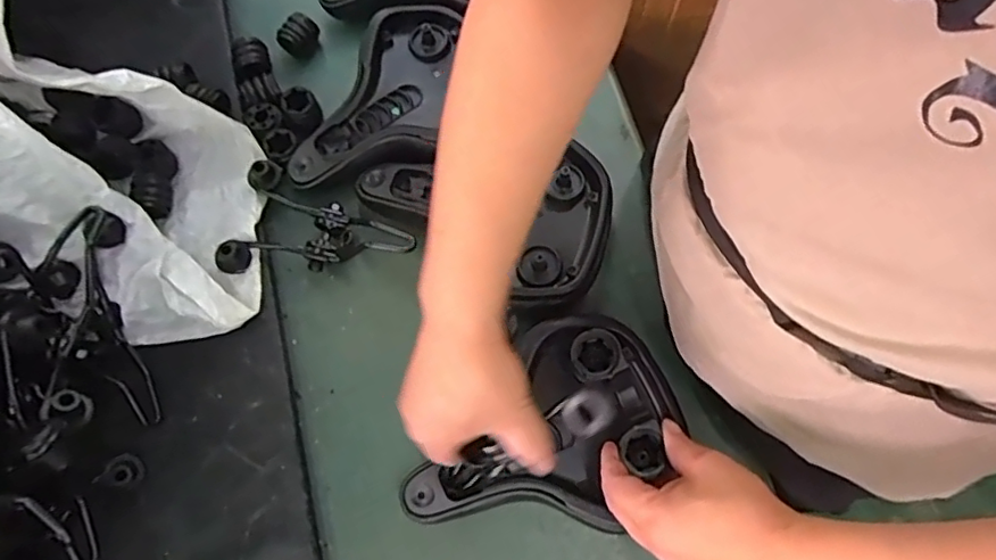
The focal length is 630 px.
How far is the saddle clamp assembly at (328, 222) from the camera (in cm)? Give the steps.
Edge pixels: (247, 175), (416, 247)
Physical span ~ 18.3 cm
Apparent span = sqrt((416 - 247)**2 + (247 - 175)**2) = 184 px
Depth = focal length * physical span / apparent span = 630 * 18.3 / 184 = 62.7 cm
